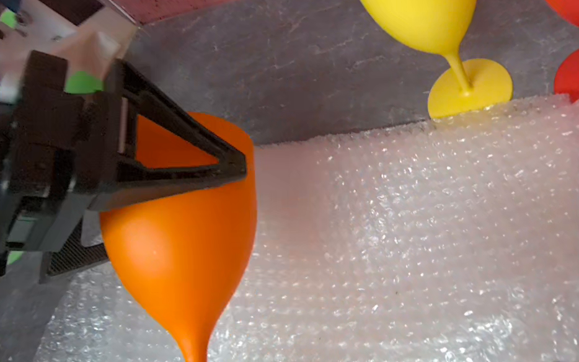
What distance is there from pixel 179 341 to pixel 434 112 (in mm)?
246

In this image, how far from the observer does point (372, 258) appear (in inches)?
11.58

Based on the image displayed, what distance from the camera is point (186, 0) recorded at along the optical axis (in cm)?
76.7

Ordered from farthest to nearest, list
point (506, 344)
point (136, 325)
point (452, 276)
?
point (136, 325) → point (452, 276) → point (506, 344)

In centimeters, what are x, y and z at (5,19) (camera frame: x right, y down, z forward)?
(-14.0, -7.9, 25.8)

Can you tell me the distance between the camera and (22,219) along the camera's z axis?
20.6 centimetres

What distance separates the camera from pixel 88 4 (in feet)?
0.895

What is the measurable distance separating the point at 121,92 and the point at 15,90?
0.160 feet

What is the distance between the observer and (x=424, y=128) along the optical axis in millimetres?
307

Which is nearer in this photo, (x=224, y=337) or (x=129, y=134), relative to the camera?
(x=129, y=134)

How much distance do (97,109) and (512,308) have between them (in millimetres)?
227

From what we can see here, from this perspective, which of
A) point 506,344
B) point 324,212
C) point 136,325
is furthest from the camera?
point 136,325

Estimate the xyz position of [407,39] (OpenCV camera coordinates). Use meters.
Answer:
(0.079, -0.088, 0.264)

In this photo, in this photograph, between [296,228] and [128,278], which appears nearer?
[128,278]

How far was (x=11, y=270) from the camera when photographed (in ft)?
2.099

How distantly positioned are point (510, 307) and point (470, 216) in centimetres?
6.2

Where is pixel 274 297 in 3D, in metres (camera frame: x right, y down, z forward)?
(-0.007, 0.080, 0.328)

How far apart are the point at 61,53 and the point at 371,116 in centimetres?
23.6

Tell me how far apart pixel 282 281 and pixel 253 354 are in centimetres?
5.0

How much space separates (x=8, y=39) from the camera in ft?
0.841

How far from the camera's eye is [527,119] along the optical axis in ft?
0.815

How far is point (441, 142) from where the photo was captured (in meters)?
0.291
